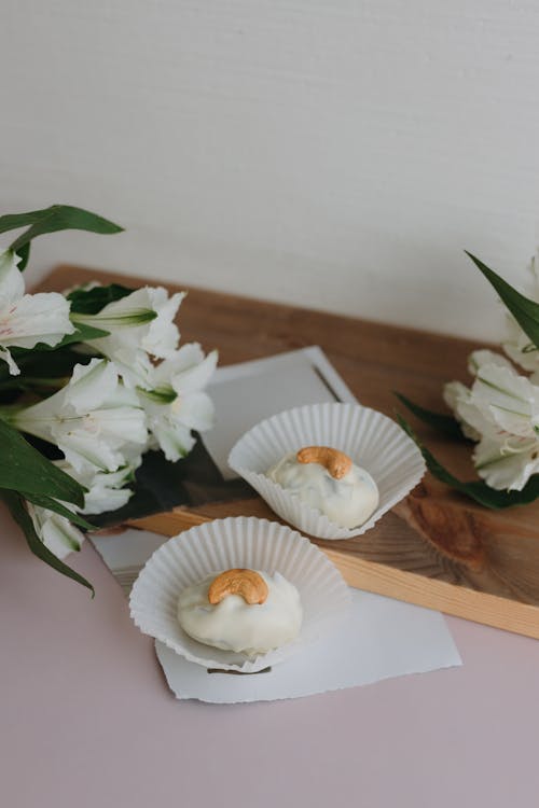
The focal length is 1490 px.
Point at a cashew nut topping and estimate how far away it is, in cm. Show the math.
Pixel: (238, 586)
Endpoints: (209, 587), (266, 586)
Span in the image = √((266 − 209)² + (587 − 586)²) = 57 px
Real span ≈ 2.0 cm
Depth = focal length × real span / span in the image = 1490 × 2.0 / 57 = 52.3 cm
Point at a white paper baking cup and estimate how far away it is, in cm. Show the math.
Pixel: (231, 555)
Endpoints: (132, 591), (343, 579)
Span in the image = √((343 − 132)² + (591 − 579)²) = 211 px
Real span ≈ 7.8 cm
Depth = focal length × real span / span in the image = 1490 × 7.8 / 211 = 55.1 cm
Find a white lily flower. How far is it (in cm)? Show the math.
Pixel: (90, 419)
Endpoints: (16, 413), (146, 429)
Span in the image = √((146 − 16)² + (429 − 413)²) = 131 px
Real span ≈ 4.7 cm
Depth = focal length × real span / span in the image = 1490 × 4.7 / 131 = 53.5 cm
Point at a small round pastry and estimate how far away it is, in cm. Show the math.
Pixel: (242, 611)
Endpoints: (178, 609), (302, 613)
Span in the image = √((302 − 178)² + (613 − 609)²) = 124 px
Real span ≈ 4.3 cm
Depth = focal length × real span / span in the image = 1490 × 4.3 / 124 = 51.7 cm
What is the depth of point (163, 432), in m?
0.596
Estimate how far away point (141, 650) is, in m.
0.538
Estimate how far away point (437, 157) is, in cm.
64.3
